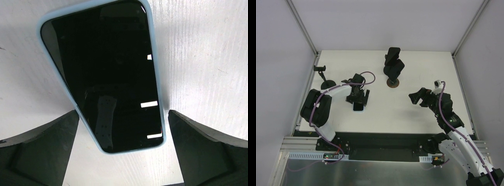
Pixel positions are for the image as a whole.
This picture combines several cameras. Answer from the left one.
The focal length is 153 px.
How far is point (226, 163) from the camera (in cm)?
6.4
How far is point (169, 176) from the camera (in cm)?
23.7
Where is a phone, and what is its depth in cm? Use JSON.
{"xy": [104, 73], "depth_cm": 11.0}
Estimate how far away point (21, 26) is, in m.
0.10
